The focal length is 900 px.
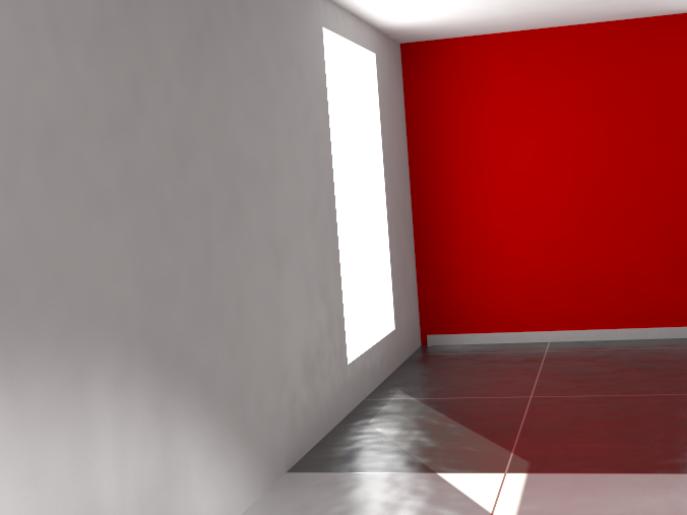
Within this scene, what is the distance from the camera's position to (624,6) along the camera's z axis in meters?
6.53

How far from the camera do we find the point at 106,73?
3136 mm

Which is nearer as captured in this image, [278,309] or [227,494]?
[227,494]

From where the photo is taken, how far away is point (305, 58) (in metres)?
5.19

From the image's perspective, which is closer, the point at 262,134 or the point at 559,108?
the point at 262,134

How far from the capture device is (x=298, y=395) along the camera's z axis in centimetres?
479

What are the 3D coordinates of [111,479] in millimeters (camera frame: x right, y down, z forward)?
(-765, 735, 3045)

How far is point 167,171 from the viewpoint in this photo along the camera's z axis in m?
3.52

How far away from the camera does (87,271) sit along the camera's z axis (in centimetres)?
297

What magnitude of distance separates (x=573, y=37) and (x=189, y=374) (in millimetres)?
4911

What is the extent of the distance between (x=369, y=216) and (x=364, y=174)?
1.08 feet

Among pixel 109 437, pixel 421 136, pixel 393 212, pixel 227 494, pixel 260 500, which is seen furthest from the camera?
pixel 421 136

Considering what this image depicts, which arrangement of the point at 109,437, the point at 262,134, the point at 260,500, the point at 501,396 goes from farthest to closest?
the point at 501,396 → the point at 262,134 → the point at 260,500 → the point at 109,437

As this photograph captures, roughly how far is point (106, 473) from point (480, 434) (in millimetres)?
2472

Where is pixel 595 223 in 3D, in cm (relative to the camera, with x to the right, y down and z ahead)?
(207, -28, 730)

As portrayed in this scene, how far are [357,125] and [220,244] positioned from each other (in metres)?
3.13

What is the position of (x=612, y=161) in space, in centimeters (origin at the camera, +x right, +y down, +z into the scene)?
(219, -79, 721)

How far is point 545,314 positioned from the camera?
7484 mm

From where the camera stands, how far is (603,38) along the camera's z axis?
714 cm

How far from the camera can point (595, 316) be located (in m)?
7.37

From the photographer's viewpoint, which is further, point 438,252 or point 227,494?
point 438,252

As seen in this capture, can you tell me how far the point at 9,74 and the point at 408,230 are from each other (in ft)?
16.9

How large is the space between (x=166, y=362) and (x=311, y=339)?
66.0 inches
